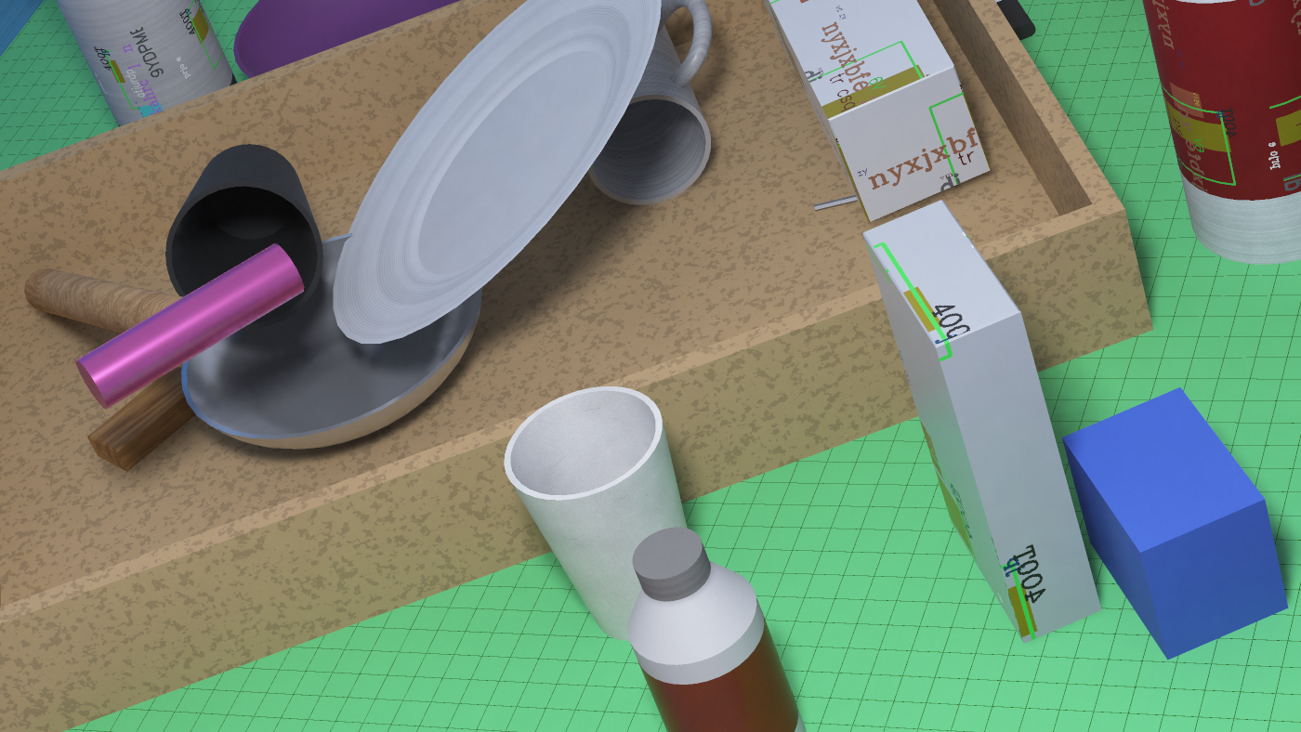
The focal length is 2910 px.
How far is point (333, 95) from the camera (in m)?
1.681
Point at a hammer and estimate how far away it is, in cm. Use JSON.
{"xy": [161, 318], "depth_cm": 136.9}
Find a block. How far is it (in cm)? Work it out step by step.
Position in the image: (1176, 522)
Edge pixels: (1129, 409), (1226, 633)
Size in pixels = √((1226 - 1129)² + (633 - 409)²) = 244 px
True size ≈ 10.5 cm
Depth = focal length · true size / size in pixels = 2910 · 10.5 / 244 = 125.2 cm
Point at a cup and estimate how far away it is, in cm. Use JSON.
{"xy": [244, 224], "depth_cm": 161.0}
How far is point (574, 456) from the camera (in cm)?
133.8
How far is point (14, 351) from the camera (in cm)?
166.5
